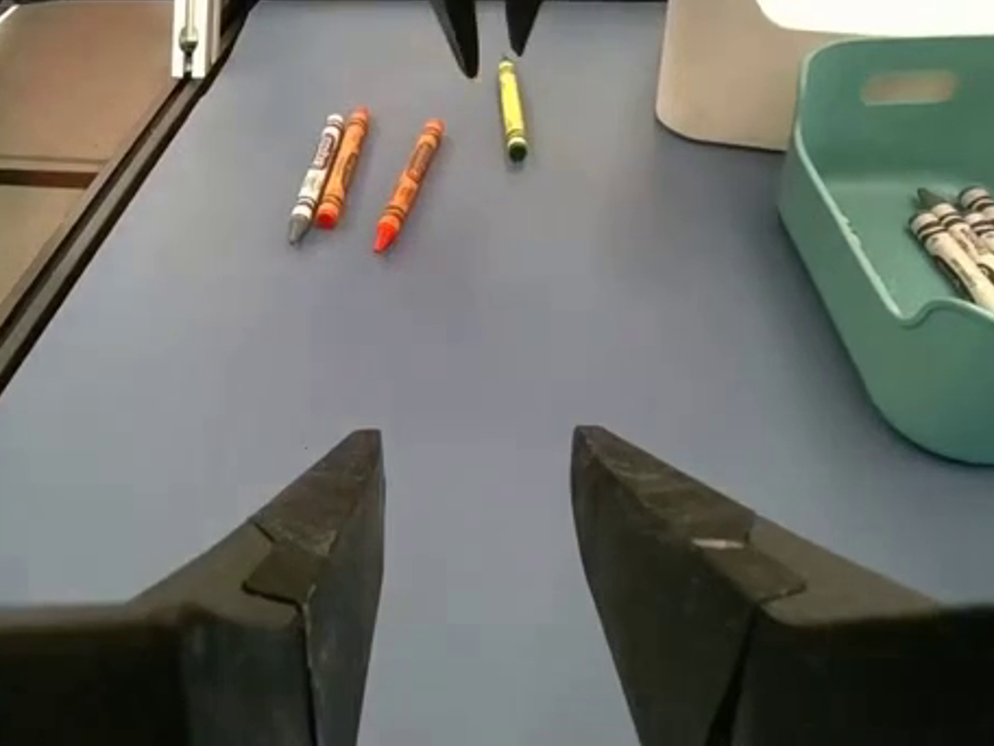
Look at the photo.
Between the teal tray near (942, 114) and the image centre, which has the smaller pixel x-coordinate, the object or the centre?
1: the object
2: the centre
2
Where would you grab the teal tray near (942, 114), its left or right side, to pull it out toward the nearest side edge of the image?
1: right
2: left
1
